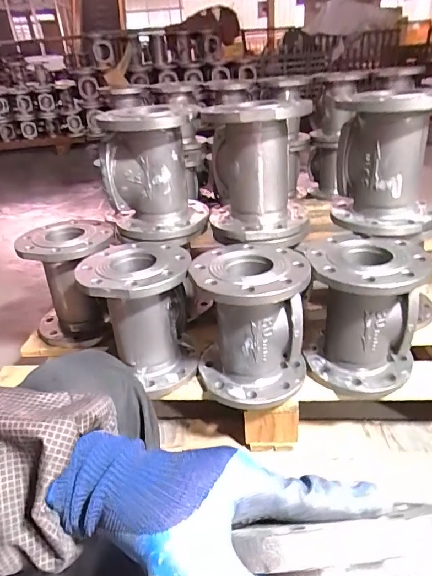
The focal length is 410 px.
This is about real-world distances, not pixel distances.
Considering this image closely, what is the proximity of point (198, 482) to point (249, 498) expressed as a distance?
3.1 cm

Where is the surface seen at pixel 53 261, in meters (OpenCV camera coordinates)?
(-0.311, -0.051, 0.792)

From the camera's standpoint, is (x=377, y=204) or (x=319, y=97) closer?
(x=377, y=204)

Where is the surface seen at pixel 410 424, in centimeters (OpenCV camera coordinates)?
(38.9, 27.3, 82.9)

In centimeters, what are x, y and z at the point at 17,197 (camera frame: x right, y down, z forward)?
(-125.1, -57.1, 260.6)

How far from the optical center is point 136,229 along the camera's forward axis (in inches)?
32.39

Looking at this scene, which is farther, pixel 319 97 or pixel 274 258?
pixel 319 97

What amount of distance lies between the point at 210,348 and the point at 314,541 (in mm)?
632

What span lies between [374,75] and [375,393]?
115.2cm

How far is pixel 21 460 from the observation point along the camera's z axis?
241 mm

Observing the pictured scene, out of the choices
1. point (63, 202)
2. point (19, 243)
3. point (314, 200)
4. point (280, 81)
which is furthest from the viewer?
point (63, 202)

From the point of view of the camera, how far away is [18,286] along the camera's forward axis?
1.54 meters

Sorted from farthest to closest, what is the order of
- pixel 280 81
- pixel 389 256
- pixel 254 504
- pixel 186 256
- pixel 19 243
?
1. pixel 280 81
2. pixel 19 243
3. pixel 186 256
4. pixel 389 256
5. pixel 254 504

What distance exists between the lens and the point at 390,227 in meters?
0.72

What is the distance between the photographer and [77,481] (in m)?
0.23

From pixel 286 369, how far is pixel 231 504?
0.55 m

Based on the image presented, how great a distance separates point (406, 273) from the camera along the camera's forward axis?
0.62 meters

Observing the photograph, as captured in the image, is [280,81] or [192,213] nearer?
[192,213]

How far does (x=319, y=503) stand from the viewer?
0.771 ft

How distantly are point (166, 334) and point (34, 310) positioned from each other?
0.78 m

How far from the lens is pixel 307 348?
0.81 m

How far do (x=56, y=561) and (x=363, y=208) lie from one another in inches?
28.08

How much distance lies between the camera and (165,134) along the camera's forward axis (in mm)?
724
